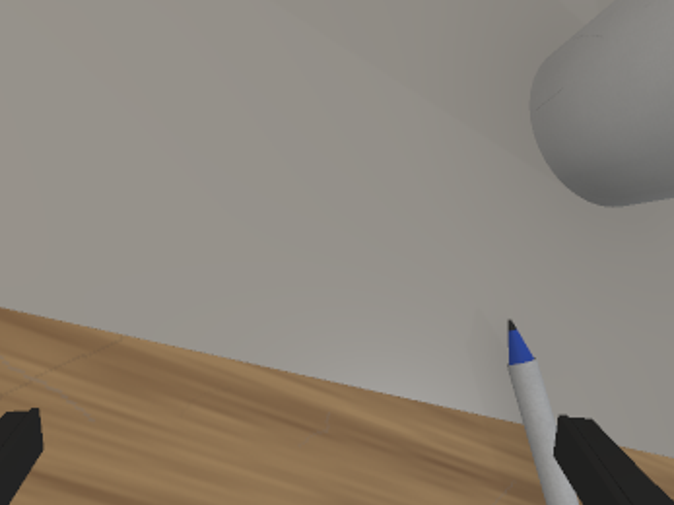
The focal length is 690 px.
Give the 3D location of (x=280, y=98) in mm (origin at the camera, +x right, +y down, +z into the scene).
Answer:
(-14, -36, 161)

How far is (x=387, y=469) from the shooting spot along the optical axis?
0.509ft

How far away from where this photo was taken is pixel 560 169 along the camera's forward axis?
0.189m

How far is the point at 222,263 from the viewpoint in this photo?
0.147 meters

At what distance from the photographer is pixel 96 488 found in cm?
12.9

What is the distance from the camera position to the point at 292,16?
6.54 inches

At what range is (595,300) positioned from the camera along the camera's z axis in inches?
7.45

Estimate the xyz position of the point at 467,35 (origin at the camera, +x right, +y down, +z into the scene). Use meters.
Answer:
(0.035, -0.059, 0.188)

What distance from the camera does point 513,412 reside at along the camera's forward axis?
0.563 ft

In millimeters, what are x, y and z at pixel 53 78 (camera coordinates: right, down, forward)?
(-59, -36, 139)

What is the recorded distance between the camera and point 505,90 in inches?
7.49

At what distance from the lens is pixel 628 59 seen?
0.157 m
